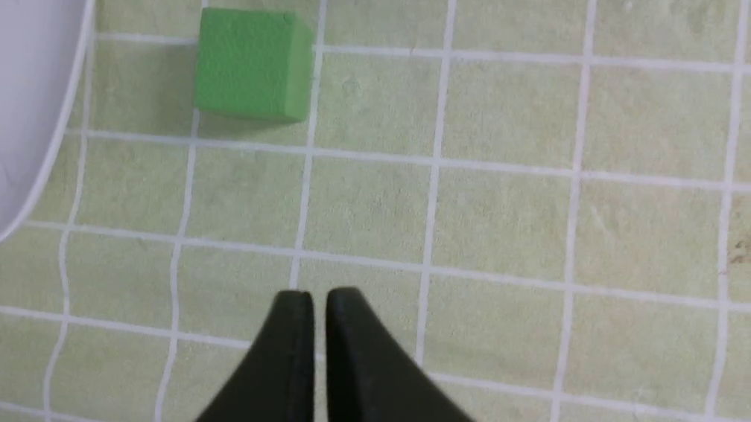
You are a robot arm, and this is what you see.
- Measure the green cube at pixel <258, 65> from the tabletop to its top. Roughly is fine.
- I'd say 35mm.
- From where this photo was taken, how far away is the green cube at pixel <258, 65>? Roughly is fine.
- About 228mm.
